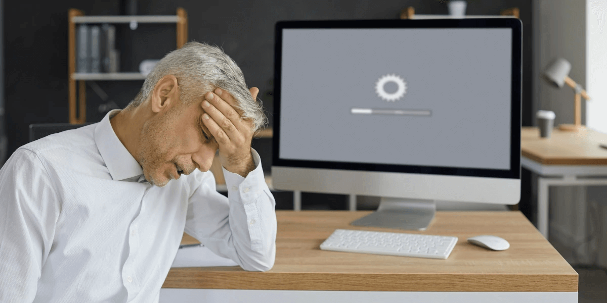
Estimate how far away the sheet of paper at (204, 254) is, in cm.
112.3
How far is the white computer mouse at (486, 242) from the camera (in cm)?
116.4
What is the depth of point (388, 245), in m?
1.16
